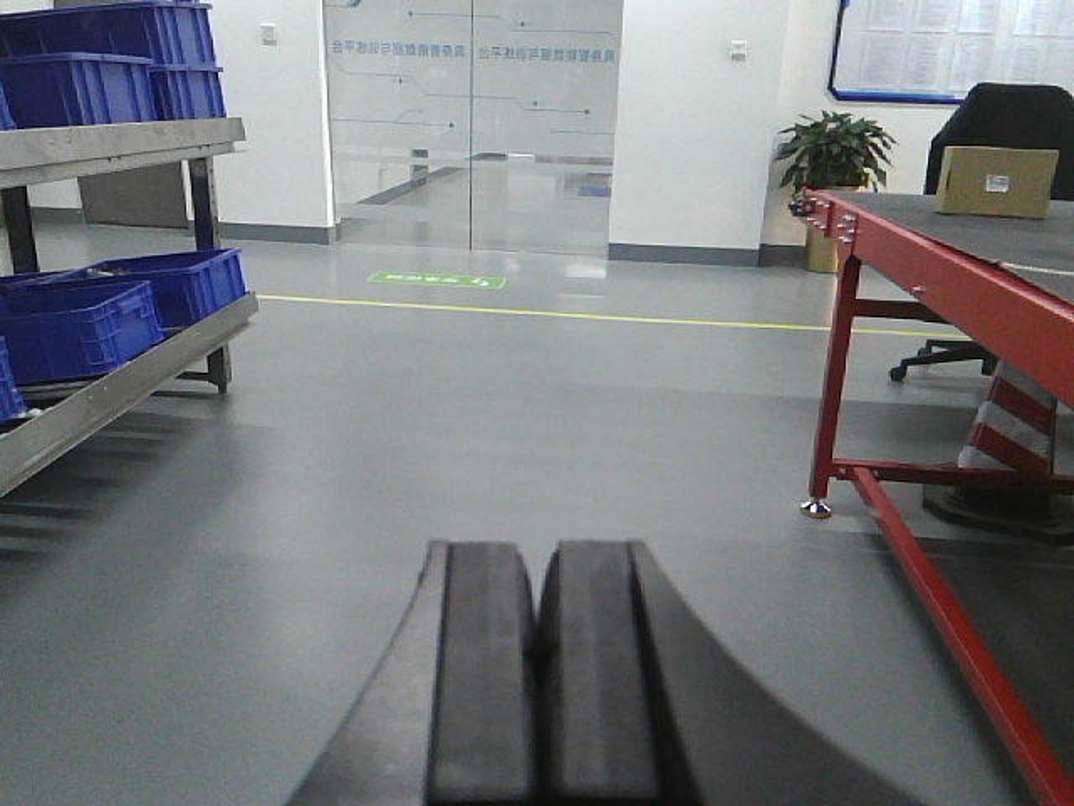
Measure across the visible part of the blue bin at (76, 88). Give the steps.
True size ~ 13.9 cm
Endpoints: (75, 55), (79, 123)
Size in pixels = sqrt((79 - 75)**2 + (123 - 55)**2) = 68 px
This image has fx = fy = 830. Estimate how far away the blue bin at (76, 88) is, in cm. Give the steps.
Depth = focal length * true size / size in pixels = 830 * 13.9 / 68 = 169.7 cm
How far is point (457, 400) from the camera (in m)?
2.828
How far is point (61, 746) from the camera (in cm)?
132.9
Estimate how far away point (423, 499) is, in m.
2.152
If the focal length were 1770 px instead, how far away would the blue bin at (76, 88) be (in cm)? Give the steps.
Depth = focal length * true size / size in pixels = 1770 * 13.9 / 68 = 361.8 cm
